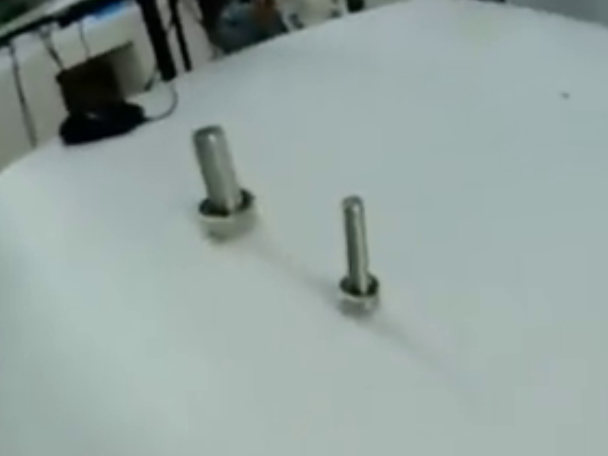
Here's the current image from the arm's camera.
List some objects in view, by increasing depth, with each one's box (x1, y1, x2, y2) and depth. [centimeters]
- silver metal bolt: [339, 195, 380, 313], 21.2 cm
- silver metal bolt: [193, 126, 243, 215], 27.4 cm
- black computer mouse: [61, 100, 145, 145], 47.4 cm

